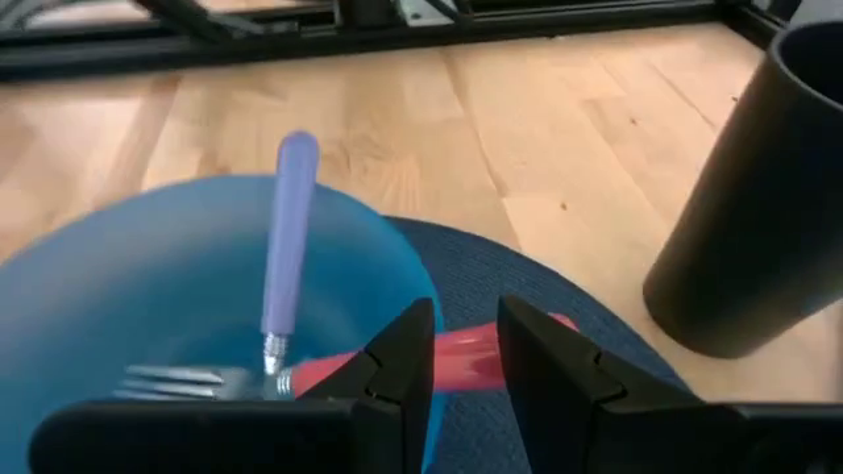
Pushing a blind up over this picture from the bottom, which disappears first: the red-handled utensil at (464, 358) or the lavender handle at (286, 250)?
the red-handled utensil
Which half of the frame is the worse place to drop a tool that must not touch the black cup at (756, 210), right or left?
right
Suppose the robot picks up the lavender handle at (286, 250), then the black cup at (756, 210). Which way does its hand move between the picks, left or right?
right
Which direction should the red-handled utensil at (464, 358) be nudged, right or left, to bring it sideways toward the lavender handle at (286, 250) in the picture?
left
